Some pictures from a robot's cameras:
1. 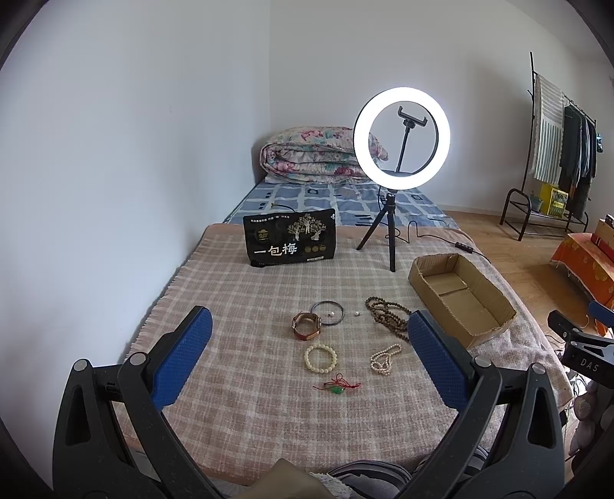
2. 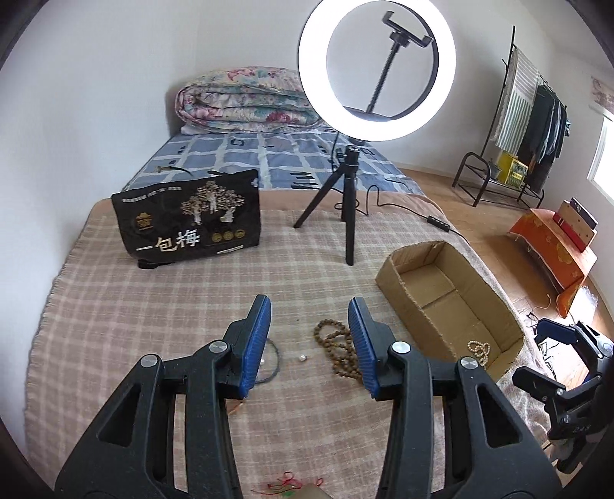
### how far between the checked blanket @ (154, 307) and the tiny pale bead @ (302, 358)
8.9 inches

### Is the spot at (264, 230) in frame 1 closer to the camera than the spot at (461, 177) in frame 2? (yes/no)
yes

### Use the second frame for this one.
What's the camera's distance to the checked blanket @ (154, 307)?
11.3 inches

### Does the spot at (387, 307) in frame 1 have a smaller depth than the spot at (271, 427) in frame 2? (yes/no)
no

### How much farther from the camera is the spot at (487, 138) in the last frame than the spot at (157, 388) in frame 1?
50.5 inches

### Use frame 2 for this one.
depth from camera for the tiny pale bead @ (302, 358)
10.7 inches

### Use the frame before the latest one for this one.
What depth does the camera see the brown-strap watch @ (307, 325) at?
17.8 inches

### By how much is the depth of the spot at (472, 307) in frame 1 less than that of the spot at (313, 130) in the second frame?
27.5 inches

